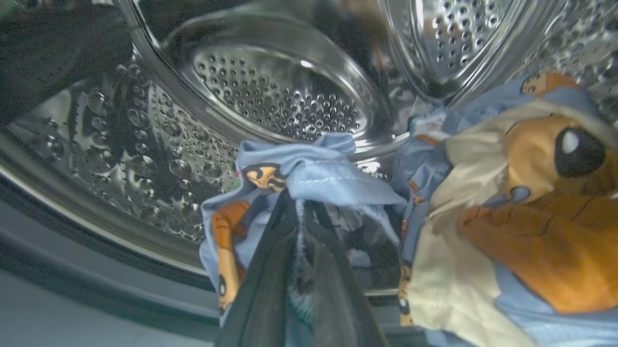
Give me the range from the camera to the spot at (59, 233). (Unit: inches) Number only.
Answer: 4.3
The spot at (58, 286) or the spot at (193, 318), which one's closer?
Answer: spot at (58, 286)
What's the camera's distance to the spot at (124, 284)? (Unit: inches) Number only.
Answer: 4.7
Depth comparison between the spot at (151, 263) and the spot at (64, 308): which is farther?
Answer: spot at (151, 263)
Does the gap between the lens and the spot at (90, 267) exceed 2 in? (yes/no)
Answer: Yes.
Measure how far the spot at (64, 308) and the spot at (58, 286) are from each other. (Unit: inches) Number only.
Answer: 0.4
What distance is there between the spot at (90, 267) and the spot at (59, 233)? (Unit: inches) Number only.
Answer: 0.9
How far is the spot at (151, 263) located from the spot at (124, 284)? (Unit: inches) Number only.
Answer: 0.7
